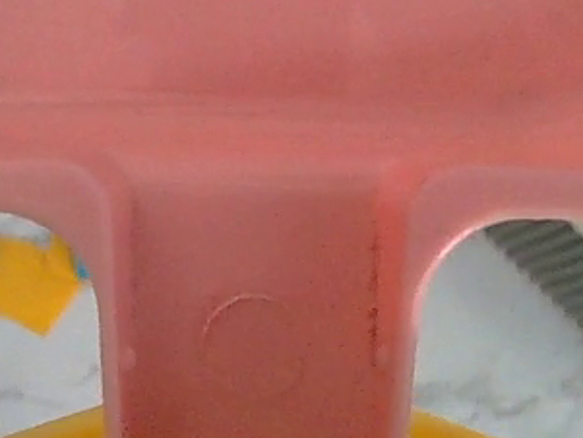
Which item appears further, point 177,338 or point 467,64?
point 467,64

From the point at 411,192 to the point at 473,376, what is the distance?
0.396 m

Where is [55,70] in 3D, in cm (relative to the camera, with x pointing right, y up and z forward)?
(-2.7, 1.7, 8.5)

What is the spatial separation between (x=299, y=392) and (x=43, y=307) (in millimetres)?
336

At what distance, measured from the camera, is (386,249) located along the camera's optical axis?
6.2 centimetres

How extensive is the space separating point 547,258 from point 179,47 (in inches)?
15.18

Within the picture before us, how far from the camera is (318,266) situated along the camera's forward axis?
63 mm

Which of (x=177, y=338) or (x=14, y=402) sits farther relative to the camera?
(x=14, y=402)

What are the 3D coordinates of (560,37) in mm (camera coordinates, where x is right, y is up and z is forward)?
(30, 20, 86)

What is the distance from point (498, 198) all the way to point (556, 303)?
1.427ft

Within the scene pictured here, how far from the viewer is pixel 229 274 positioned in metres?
0.063

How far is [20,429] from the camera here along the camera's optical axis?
0.354m

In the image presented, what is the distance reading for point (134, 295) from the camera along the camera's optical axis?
62 mm

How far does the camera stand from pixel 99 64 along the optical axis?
0.085 m

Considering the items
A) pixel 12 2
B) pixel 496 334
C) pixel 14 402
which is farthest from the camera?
pixel 496 334

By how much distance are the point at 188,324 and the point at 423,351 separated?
0.382 m

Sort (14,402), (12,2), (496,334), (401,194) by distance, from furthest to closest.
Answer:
(496,334) → (14,402) → (12,2) → (401,194)

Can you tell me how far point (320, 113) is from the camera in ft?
0.284

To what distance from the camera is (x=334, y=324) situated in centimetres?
6.4

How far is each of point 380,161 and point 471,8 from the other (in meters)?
0.030

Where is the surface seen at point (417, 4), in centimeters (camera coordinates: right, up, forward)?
(1.4, 2.4, 8.5)

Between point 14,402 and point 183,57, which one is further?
point 14,402

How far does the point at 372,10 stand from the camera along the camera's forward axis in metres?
0.085
